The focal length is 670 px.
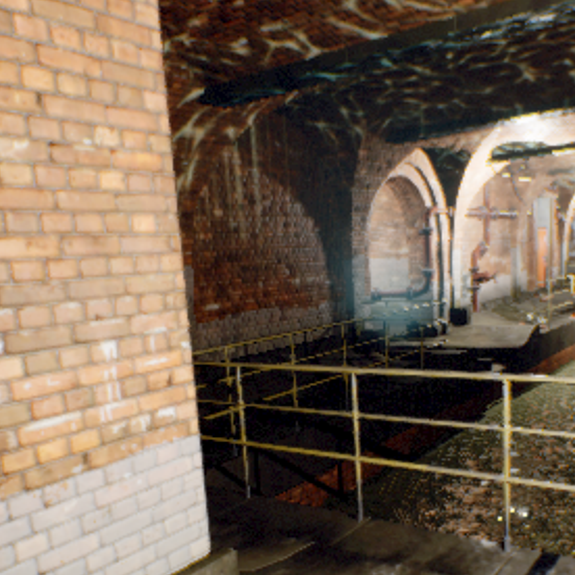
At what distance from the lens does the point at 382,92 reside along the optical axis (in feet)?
36.6

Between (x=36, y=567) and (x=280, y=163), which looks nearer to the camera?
(x=36, y=567)

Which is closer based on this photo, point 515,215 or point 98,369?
point 98,369

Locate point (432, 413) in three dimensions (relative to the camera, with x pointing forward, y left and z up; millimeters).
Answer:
(11777, -2619, -2325)

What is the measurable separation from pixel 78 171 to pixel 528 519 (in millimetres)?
15889

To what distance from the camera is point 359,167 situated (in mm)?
13130

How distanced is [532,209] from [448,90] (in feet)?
43.7

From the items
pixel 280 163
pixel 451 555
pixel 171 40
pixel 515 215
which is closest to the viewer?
pixel 451 555

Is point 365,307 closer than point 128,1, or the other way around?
point 128,1

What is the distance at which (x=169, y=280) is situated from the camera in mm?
3273

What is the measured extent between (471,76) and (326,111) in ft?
8.39

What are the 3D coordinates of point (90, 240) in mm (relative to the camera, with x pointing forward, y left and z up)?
(2925, 839, 177)

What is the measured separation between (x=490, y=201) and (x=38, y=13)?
19028mm

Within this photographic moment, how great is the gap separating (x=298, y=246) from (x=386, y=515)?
513 cm

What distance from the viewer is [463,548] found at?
474 centimetres

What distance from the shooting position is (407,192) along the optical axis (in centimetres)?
1695

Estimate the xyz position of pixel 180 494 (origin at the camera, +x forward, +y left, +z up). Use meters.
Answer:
(3.24, 0.54, -1.06)

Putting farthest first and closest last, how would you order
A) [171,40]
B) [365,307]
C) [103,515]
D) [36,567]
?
[365,307] → [171,40] → [103,515] → [36,567]

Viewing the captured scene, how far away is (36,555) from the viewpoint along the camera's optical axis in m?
2.60

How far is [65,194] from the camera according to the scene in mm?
2844

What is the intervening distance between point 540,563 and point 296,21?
18.5ft

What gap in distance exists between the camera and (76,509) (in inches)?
109

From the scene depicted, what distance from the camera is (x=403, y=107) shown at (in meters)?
11.8
